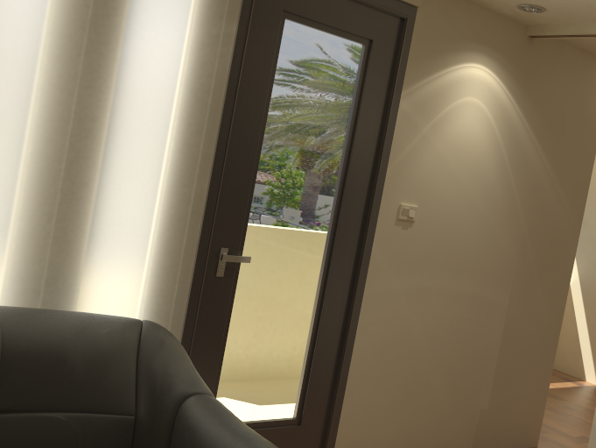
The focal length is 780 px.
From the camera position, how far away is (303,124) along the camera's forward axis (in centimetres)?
367

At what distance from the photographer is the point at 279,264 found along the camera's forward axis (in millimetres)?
3736

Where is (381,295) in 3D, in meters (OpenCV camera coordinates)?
(0.44, 0.38, 4.08)

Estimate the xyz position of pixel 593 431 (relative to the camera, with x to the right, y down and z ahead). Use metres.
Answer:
(1.48, 1.04, 3.83)

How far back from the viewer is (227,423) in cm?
274

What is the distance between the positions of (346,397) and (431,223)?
1.04m

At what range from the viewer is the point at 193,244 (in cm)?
336

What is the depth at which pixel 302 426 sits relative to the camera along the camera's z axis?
3.95 m

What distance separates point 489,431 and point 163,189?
109 inches

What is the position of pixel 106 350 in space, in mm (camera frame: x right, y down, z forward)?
(-677, 446, 2818)

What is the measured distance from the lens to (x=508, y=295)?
4715mm

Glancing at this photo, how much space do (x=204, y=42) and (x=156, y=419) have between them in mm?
1503

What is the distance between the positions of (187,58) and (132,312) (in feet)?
3.50

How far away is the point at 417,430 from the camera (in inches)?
174

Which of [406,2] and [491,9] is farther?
[491,9]

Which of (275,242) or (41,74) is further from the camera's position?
(275,242)

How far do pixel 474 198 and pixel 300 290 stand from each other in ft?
4.04

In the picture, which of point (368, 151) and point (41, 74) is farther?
point (368, 151)

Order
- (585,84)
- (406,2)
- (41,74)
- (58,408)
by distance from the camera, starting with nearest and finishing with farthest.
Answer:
(58,408) → (41,74) → (406,2) → (585,84)

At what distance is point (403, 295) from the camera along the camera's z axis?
4178 mm

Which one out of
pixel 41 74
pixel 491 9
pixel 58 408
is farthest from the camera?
pixel 491 9

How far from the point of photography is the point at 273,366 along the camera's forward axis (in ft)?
12.5

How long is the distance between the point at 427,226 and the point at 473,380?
1.09 meters
